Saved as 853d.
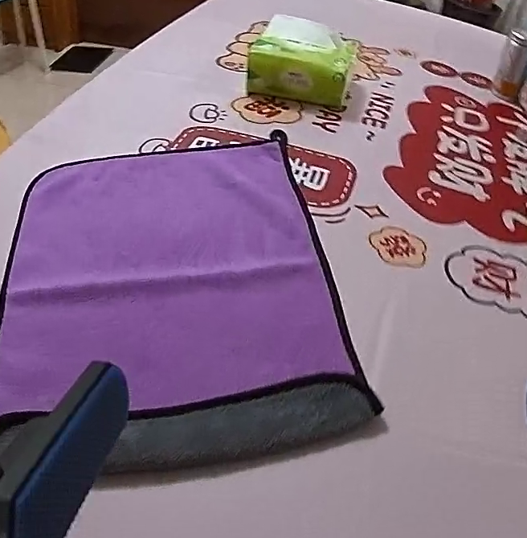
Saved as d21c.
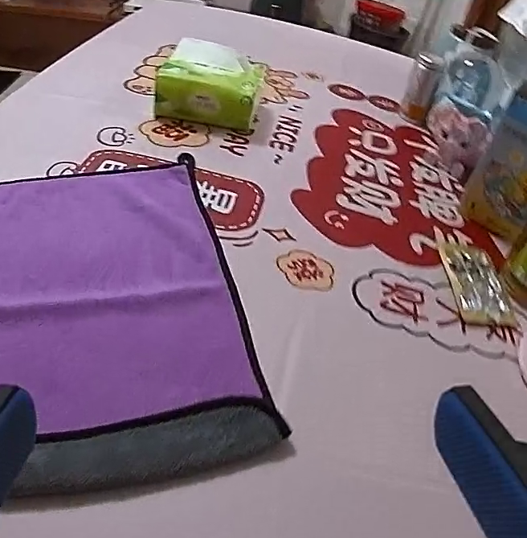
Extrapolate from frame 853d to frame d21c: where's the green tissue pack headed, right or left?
Left.
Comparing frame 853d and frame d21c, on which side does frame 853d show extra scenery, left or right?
Left.
